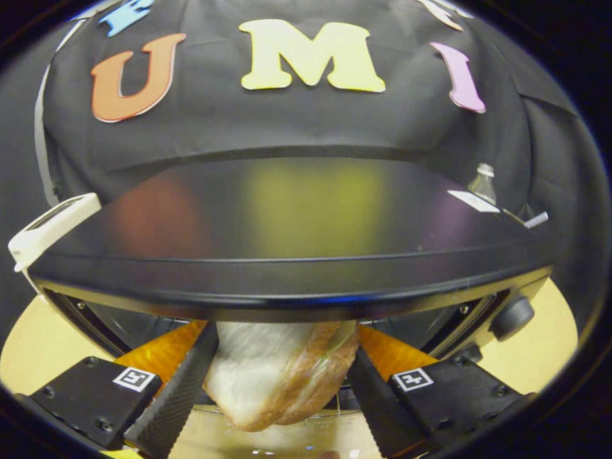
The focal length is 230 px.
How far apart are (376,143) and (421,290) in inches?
19.86

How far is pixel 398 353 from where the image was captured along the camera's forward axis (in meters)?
0.09

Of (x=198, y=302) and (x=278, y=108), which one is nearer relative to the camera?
(x=198, y=302)

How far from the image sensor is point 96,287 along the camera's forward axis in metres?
0.06

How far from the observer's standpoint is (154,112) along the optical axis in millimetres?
379

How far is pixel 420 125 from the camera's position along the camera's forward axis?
469mm

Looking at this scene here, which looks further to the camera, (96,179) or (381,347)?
(96,179)

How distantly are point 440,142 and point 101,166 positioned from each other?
0.91 meters

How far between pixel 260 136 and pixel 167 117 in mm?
235

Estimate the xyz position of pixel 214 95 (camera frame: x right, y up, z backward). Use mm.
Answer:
(-193, 352, -396)

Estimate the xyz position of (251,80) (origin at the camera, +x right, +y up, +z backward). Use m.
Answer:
(-0.109, 0.389, -0.396)

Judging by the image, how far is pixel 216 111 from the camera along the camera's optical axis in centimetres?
41.3

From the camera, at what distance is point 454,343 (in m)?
0.11

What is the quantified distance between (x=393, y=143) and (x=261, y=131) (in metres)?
0.31

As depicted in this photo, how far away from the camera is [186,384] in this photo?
6.6cm

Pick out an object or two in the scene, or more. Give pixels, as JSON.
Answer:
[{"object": "toaster oven", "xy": [286, 239]}, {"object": "pale bench", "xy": [39, 345]}, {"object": "sandwich", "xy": [276, 377]}]

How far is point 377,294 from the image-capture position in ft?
0.21

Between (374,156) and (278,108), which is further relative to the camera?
(374,156)
